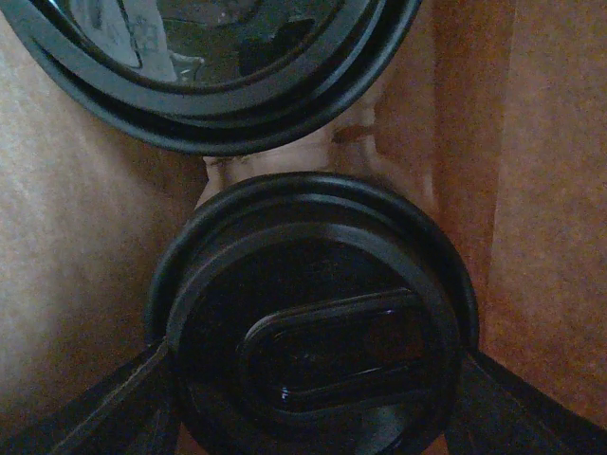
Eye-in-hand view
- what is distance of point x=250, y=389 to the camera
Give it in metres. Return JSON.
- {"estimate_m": 0.089}
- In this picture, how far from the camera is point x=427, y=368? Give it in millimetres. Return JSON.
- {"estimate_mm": 88}
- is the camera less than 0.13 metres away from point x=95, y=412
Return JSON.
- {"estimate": true}
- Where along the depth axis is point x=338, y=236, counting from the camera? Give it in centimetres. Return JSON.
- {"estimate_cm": 8.0}
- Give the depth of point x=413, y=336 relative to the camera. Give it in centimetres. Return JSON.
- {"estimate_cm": 8.8}
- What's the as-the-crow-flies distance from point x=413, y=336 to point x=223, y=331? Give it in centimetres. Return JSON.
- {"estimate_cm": 4.5}
